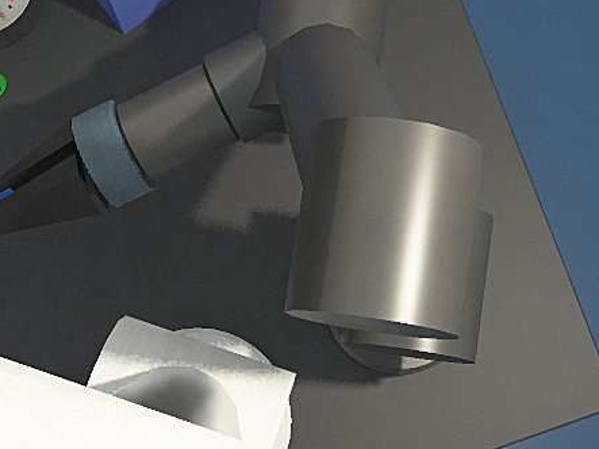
The point at (x=146, y=83) is at a depth of 930 millimeters.
Comparing how far the point at (x=576, y=172) and the point at (x=283, y=68) are from the camera, the nearer is the point at (x=283, y=68).
Between the point at (x=283, y=27) and the point at (x=446, y=268), the one that comes first in depth is the point at (x=446, y=268).
The point at (x=296, y=7) lies at roughly 755 millimeters from the camera.
Along the camera's viewing axis, the point at (x=150, y=382) is 600 millimeters out.
The distance of the point at (x=283, y=27) from the point at (x=283, y=68) is about 38 millimeters.
